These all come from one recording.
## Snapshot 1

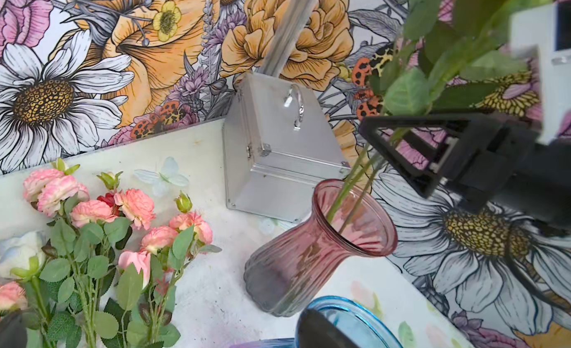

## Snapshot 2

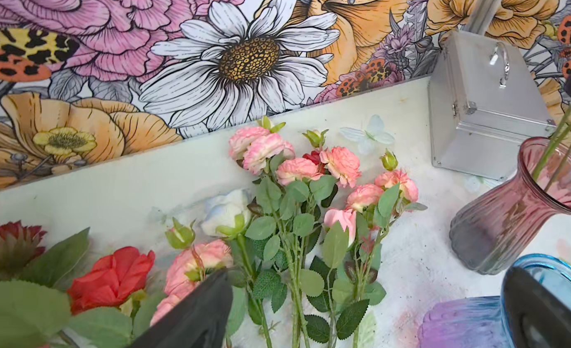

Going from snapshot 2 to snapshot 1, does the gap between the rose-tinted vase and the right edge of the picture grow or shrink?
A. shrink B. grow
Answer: B. grow
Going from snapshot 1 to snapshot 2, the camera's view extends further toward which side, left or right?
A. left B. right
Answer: A. left
